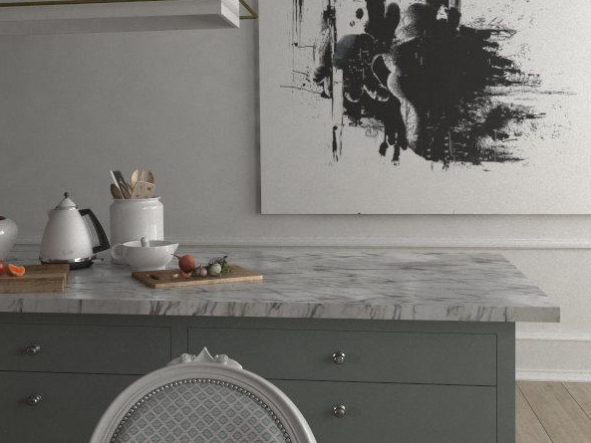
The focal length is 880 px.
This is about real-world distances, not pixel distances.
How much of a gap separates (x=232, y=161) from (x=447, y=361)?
2.07 m

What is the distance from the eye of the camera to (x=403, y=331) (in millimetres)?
2284

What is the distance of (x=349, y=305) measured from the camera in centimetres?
219

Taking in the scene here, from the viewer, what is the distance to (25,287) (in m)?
2.32

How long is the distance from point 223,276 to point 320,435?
506 mm

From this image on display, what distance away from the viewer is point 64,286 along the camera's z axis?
238cm

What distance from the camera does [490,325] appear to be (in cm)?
227

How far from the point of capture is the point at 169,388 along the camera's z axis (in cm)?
130

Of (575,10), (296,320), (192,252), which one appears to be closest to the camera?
(296,320)

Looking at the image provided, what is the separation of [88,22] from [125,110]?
1.25m

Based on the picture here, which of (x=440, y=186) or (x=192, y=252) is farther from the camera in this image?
(x=440, y=186)

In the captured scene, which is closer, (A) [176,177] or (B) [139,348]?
(B) [139,348]

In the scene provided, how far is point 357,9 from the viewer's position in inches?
157

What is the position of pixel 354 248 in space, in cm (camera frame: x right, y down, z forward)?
(27, 12, 415)

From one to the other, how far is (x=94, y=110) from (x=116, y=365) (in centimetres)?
208

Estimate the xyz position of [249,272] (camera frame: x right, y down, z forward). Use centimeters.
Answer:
(-13, 15, 257)

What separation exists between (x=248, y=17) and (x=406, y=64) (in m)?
1.24

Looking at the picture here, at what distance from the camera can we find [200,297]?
2.26 m

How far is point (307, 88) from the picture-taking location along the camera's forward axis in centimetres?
404

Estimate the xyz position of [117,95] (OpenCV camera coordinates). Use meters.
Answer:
(-0.85, -0.60, 4.14)

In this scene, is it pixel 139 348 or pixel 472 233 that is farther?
pixel 472 233

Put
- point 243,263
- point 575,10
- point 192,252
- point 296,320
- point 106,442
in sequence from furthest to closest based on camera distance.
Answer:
point 575,10, point 192,252, point 243,263, point 296,320, point 106,442

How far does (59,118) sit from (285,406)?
319 cm
